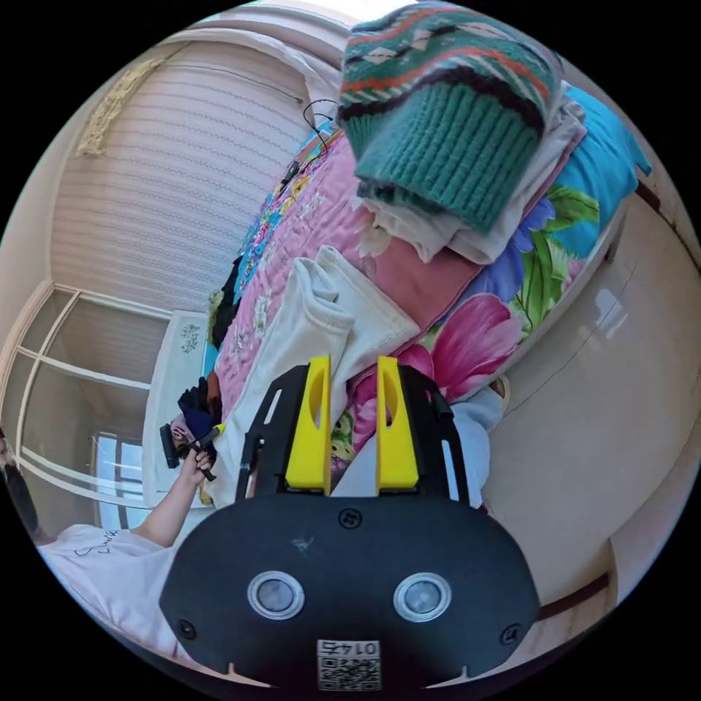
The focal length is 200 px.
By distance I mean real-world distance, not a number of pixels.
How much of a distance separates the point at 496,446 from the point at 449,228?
617mm

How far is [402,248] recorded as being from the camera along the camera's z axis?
0.211 metres

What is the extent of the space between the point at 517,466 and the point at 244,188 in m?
2.207

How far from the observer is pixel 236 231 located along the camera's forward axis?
54.50 inches

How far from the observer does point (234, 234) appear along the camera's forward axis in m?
1.397

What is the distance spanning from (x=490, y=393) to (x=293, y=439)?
21.34 inches

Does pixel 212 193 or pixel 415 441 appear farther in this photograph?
pixel 212 193

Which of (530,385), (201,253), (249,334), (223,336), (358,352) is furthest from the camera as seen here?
(201,253)

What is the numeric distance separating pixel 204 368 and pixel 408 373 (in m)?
1.804

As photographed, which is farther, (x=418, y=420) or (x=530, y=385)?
(x=530, y=385)

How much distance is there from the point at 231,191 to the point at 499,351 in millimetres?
1919

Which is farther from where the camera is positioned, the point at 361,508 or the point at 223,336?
the point at 223,336

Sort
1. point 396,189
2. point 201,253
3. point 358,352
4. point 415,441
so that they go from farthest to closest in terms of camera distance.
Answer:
point 201,253, point 358,352, point 396,189, point 415,441

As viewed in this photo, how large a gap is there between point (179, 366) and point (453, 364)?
6.166 ft

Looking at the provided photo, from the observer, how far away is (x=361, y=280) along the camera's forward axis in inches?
9.16

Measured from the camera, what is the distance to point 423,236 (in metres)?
0.146

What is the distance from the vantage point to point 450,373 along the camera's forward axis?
0.182 m

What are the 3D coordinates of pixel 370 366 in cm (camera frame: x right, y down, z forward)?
(2.4, 1.0, 22.3)

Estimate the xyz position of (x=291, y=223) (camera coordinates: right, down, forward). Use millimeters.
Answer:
(-172, -407, 531)

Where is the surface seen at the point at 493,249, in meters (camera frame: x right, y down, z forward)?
(0.111, -0.083, 0.121)

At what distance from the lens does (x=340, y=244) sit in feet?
1.002

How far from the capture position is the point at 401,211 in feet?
0.483

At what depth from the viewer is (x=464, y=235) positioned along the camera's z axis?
0.135m
